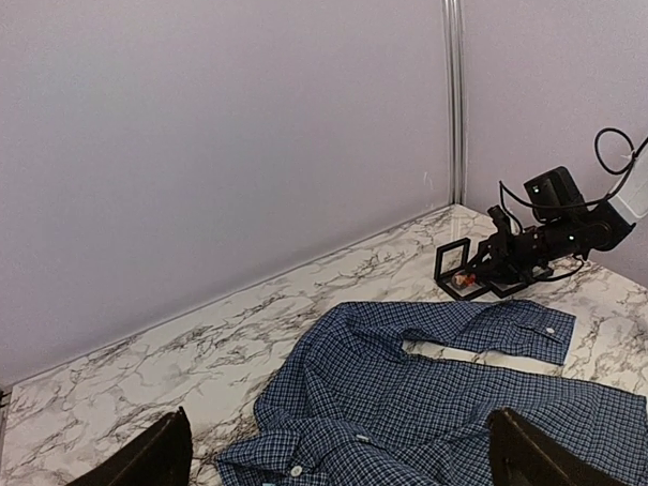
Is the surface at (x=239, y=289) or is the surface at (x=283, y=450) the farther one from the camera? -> The surface at (x=239, y=289)
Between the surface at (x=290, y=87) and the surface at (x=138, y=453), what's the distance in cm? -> 64.1 centimetres
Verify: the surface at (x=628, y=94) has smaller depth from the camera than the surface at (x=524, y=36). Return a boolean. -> True
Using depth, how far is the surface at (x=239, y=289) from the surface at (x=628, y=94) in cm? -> 83.0 centimetres
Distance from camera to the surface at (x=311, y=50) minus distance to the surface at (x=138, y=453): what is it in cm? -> 54.0 centimetres
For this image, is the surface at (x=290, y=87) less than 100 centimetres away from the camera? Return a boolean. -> True
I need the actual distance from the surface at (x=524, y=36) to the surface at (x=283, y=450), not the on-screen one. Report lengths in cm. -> 83.3 centimetres
